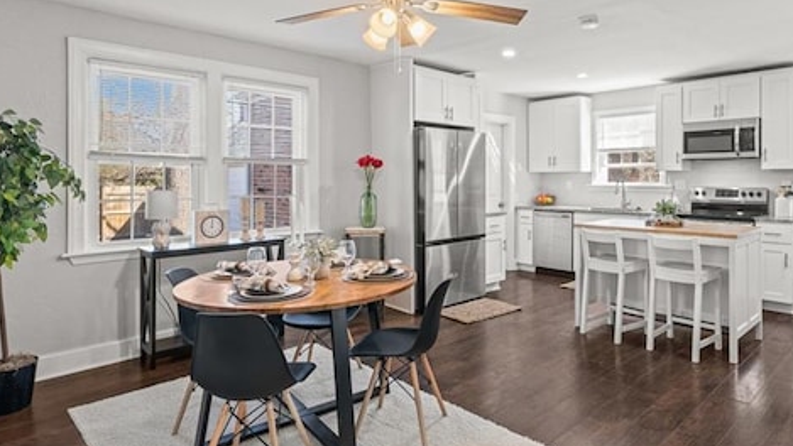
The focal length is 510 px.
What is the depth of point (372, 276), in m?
2.742
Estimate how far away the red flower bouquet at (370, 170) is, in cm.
508.6
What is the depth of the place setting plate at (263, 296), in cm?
237.9
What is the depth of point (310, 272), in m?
2.808
